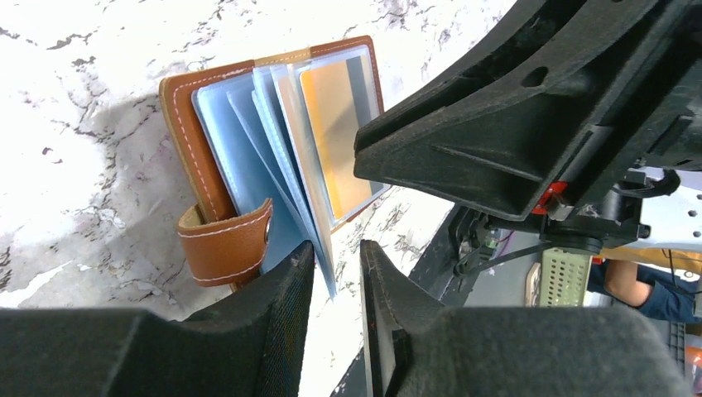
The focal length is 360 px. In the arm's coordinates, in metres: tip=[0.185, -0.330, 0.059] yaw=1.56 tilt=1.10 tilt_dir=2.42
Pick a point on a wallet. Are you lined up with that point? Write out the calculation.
Wallet: pixel (266, 115)
Where the gripper would land if lowered straight down: (260, 231)
Error right in the picture ~ -0.024 m
Error up in the picture ~ 0.053 m
Picture right, in the arm's axes = (cos(yaw), sin(yaw)) = (cos(1.56), sin(1.56)) = (0.011, 1.000)
Picture up, in the arm's axes = (-sin(yaw), cos(yaw)) = (-1.000, 0.011)
Move = error right * picture right + error up * picture up = -0.024 * (0.011, 1.000) + 0.053 * (-1.000, 0.011) = (-0.053, -0.023) m
New position = tip + move = (0.185, -0.330) + (-0.053, -0.023) = (0.132, -0.353) m
Length of the move = sqrt((-0.053)**2 + (-0.023)**2) = 0.058 m
Lined up (within 0.02 m)? 0.058 >= 0.02, so no
